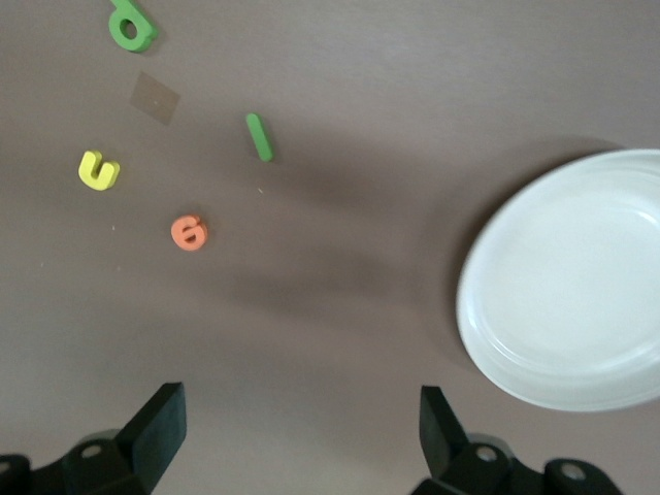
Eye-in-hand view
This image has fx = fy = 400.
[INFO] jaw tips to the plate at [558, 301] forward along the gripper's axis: 5 in
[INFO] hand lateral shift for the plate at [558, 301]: Right by 7 in
